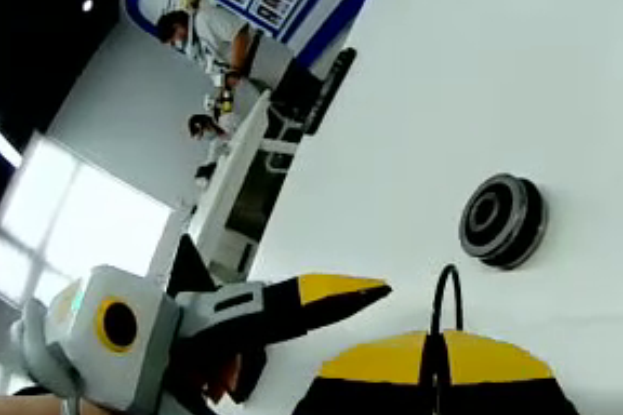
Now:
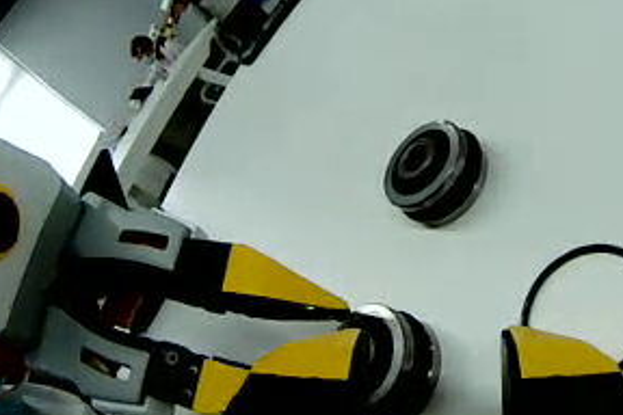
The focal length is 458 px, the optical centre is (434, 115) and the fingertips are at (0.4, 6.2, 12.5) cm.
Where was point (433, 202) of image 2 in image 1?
[505, 248]
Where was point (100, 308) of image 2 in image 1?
[203, 392]
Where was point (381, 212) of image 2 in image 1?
[459, 262]
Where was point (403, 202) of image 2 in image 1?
[478, 252]
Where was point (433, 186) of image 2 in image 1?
[503, 235]
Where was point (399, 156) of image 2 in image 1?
[469, 211]
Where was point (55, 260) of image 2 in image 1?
[168, 349]
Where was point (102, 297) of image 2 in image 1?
[205, 382]
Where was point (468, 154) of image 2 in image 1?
[529, 201]
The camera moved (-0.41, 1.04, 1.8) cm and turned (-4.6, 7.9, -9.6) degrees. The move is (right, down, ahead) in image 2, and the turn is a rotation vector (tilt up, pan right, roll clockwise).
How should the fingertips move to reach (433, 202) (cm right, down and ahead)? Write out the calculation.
Same point in image 1: (505, 248)
Lens distortion: too large to triangulate
Estimated depth ~ 17.1 cm
Right of the camera = (x - centre x) * depth / focal length = (433 - 434) * 17.1 / 458 = 0.0 cm
Down from the camera = (y - centre y) * depth / focal length = (202 - 115) * 17.1 / 458 = 3.2 cm
From the fingertips = (right, down, depth) - fingertips = (0.0, 3.2, 17.1) - (0.4, 6.2, 12.5) = (-0.4, -3.0, 4.6) cm
Would closing now pinch that exact spot? no
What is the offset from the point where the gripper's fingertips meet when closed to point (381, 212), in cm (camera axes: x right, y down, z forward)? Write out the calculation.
Same point in image 1: (459, 262)
Lens distortion: small
Without the rotation = (459, 262) rotated by (4.6, -7.9, 9.6) degrees = (375, 220)
Shift in y = 220 - 212 = 8 px, too small to triangulate
Estimated depth ~ 21.3 cm
Right of the camera = (x - centre x) * depth / focal length = (381 - 434) * 21.3 / 458 = -2.5 cm
Down from the camera = (y - centre y) * depth / focal length = (212 - 115) * 21.3 / 458 = 4.5 cm
From the fingertips = (right, down, depth) - fingertips = (-2.5, 4.5, 21.3) - (0.4, 6.2, 12.5) = (-2.9, -1.7, 8.8) cm
Would closing now pinch that exact spot? no
